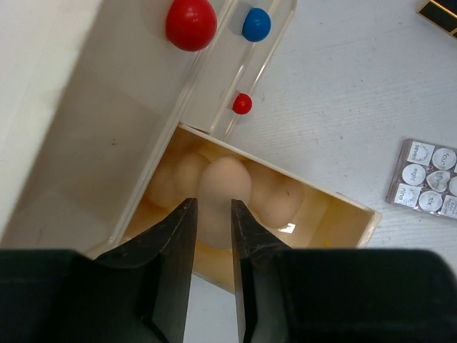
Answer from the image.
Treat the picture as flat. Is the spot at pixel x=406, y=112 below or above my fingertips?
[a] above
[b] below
[a] above
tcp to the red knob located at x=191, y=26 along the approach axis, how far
18 millimeters.
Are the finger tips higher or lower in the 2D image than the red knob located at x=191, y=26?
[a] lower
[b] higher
[a] lower
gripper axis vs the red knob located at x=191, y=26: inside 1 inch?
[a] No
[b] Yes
[a] No
